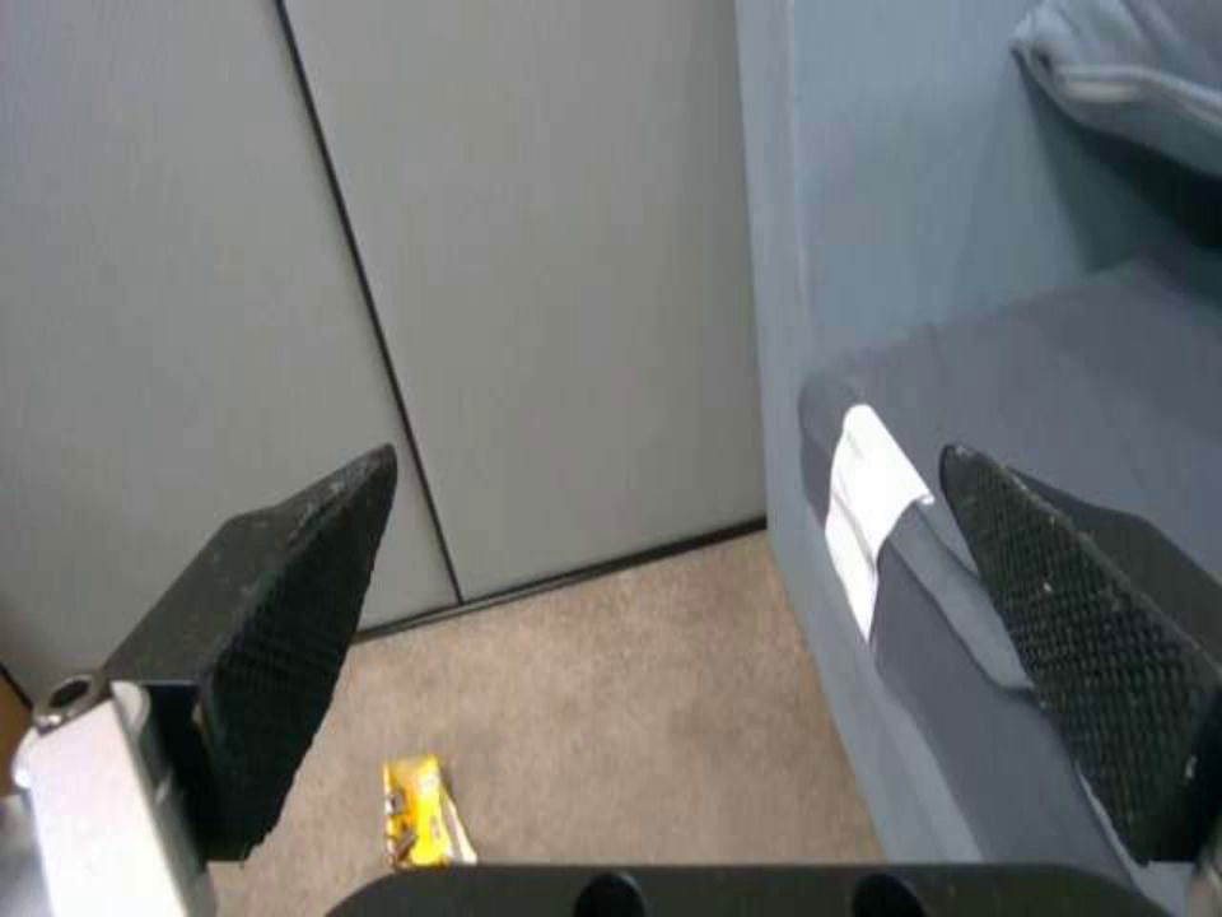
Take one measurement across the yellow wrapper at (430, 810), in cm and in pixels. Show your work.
True span ≈ 7.0 cm
Endpoints: (384, 815), (456, 808)
Span in the image = sqrt((456 - 384)^2 + (815 - 808)^2) = 72 px
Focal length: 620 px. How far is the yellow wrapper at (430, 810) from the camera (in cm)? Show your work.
Depth = focal length * true span / span in the image = 620 * 7.0 / 72 = 60.3 cm
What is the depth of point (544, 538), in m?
0.80
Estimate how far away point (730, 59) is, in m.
0.58
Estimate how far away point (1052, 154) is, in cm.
47.7
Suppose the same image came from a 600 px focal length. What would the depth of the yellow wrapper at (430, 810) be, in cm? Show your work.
Depth = focal length * true span / span in the image = 600 * 7.0 / 72 = 58.3 cm
